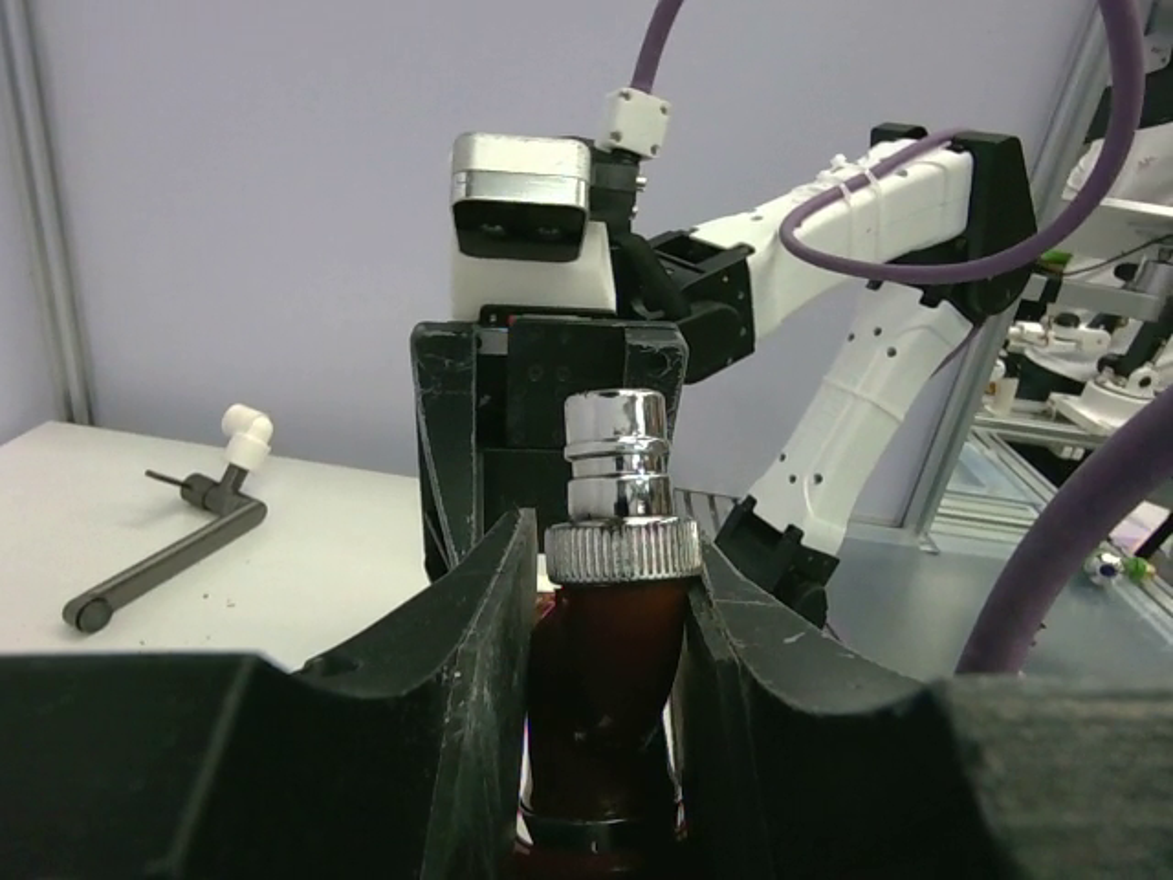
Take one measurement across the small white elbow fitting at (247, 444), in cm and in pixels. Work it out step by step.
Actual size ≈ 6.4 cm
Edges: (247, 406), (247, 470)
Size in the image = 470 - 406 = 64 px
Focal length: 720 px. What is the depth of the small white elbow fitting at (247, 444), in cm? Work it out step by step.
Depth = focal length * actual size / size in the image = 720 * 6.4 / 64 = 72.0 cm
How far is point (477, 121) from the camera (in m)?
0.711
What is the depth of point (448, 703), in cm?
6.4
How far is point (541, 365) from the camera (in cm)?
25.1
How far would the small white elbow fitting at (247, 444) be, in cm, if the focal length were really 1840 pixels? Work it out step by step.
Depth = focal length * actual size / size in the image = 1840 * 6.4 / 64 = 184.0 cm
